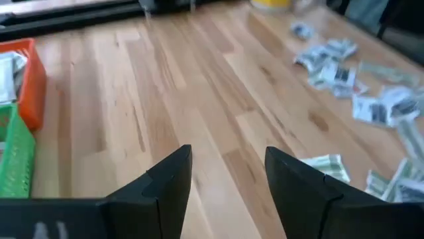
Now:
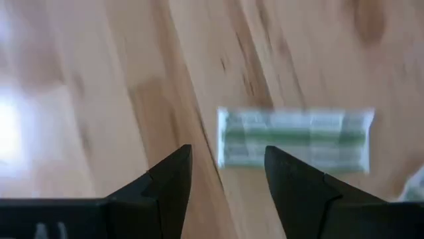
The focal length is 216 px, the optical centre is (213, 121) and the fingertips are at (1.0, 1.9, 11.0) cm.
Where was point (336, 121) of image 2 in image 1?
[326, 159]
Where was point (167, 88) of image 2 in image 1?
[243, 153]
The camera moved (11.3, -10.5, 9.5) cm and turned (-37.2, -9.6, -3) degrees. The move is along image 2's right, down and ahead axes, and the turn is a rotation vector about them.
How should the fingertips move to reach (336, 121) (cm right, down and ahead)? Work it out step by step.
Match in image 1: (326, 159)
Lens distortion: small
With the camera's turn undone = (326, 159) rotated by (37.2, 9.6, 3) degrees = (395, 14)
Shift in y = 14 − 121 = -107 px
Pixels from centre = 14 − 121 = -107 px
Depth = (focal length × move down − pixels from centre × move ahead) / shift = (216 × (-10.5) − (-107) × 9.5) / (-107) = (-2268 − (-1016.5)) / (-107) = -1251.5 / (-107) = 11.7 cm
Right of the camera = (x − centre x) × depth / focal length = (336 − 213) × 11.7 / 216 = 6.7 cm
Down from the camera = (y − centre y) × depth / focal length = (121 − 121) × 11.7 / 216 = 0.0 cm
Offset = (right, down, depth) − fingertips = (6.7, 0.0, 11.7) − (1.0, 1.9, 11.0) = (5.7, -1.9, 0.7) cm
If I closed now, would that point be between the fingertips? no
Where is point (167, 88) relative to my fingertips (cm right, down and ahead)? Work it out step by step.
Match in image 1: (243, 153)
Lens distortion: small
With the camera's turn undone = (243, 153) rotated by (37.2, 9.6, 3) degrees = (291, 3)
Shift in x = 291 − 167 = 124 px
Pixels from centre = 291 − 213 = 78 px
Depth = (focal length × move right − pixels from centre × move ahead) / shift = (216 × 11.3 − 78 × 9.5) / 124 = (2440.8 − 741) / 124 = 1699.8 / 124 = 13.7 cm
Right of the camera = (x − centre x) × depth / focal length = (167 − 213) × 13.7 / 216 = -2.9 cm
Down from the camera = (y − centre y) × depth / focal length = (88 − 121) × 13.7 / 216 = -2.1 cm
Offset = (right, down, depth) − fingertips = (-2.9, -2.1, 13.7) − (1.0, 1.9, 11.0) = (-3.9, -4.0, 2.7) cm
If I closed now, would that point be between the fingertips? no
